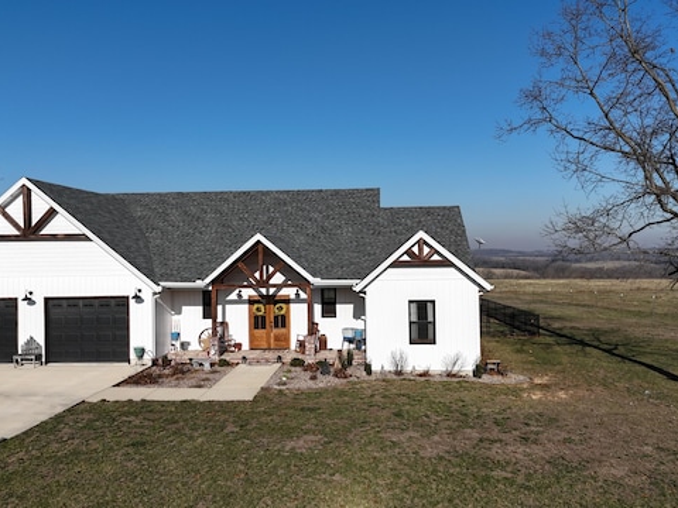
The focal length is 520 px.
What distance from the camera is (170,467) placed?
9656 mm

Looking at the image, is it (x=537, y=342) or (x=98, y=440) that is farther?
(x=537, y=342)

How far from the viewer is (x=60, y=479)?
9159 millimetres

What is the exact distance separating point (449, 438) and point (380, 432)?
1.52m

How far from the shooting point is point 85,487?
8.82m

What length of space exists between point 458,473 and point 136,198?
22.2 m

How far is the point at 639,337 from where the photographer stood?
26.3 metres

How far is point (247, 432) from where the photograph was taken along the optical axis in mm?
11649

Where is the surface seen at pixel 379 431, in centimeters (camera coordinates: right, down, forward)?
(91, 405, 1182)

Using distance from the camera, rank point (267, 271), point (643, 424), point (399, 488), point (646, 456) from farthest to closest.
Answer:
point (267, 271) → point (643, 424) → point (646, 456) → point (399, 488)

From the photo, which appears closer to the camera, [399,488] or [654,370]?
[399,488]

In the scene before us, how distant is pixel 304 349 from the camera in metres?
21.4

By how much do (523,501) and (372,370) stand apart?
32.7 feet

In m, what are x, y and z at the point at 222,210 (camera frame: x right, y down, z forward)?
(-5.90, -2.17, 25.89)

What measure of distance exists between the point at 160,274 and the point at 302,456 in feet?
46.0

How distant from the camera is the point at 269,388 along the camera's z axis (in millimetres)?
15805

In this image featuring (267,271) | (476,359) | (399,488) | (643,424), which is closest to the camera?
(399,488)

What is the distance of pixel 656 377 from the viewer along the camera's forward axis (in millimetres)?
17521

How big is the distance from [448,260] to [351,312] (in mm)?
5891

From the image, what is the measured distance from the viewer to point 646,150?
53.3ft

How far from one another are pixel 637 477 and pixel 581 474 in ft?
3.20

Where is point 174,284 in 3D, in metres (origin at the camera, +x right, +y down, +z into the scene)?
(-6.80, 1.25, 21.10)
